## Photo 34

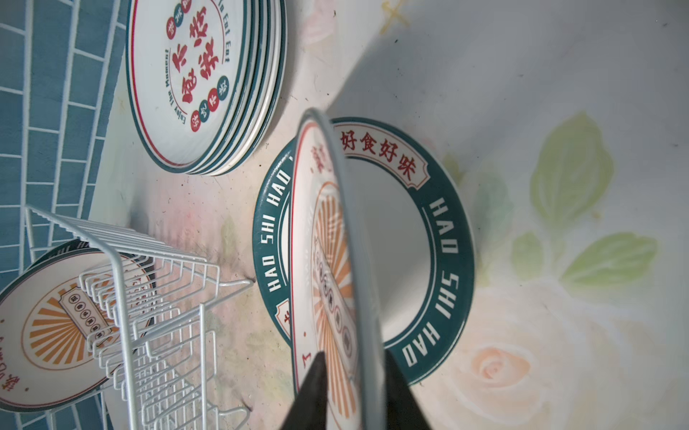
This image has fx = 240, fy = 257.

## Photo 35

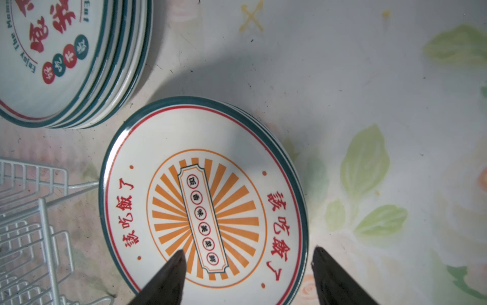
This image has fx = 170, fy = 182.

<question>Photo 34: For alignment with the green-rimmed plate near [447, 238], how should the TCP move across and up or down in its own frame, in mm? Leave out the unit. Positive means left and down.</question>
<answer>[-57, -19]</answer>
